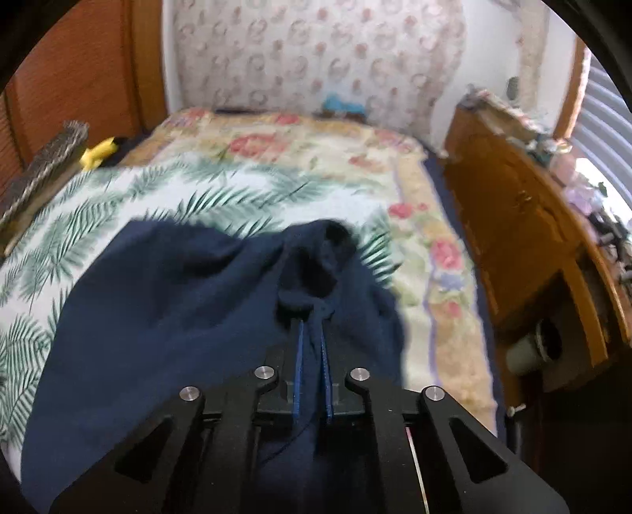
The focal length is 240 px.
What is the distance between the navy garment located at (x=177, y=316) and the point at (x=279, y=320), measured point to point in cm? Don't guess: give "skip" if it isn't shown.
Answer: 6.3
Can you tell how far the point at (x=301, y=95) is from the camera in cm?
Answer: 154.4
